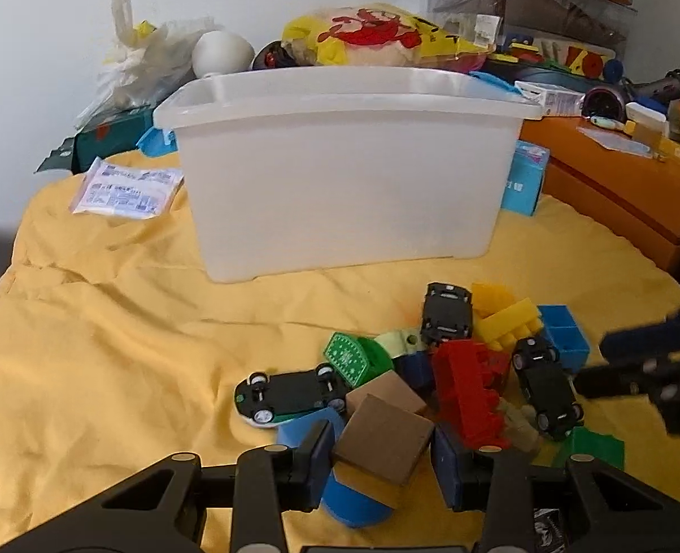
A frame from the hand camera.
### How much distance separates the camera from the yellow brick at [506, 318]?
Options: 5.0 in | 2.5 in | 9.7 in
9.7 in

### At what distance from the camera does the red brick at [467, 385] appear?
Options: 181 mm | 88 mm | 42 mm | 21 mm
181 mm

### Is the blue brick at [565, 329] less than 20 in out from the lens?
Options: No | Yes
Yes

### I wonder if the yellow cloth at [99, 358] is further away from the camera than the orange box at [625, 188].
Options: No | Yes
No

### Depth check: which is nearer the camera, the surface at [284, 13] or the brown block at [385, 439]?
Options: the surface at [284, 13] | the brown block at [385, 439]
the brown block at [385, 439]

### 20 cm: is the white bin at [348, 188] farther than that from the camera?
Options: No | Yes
Yes

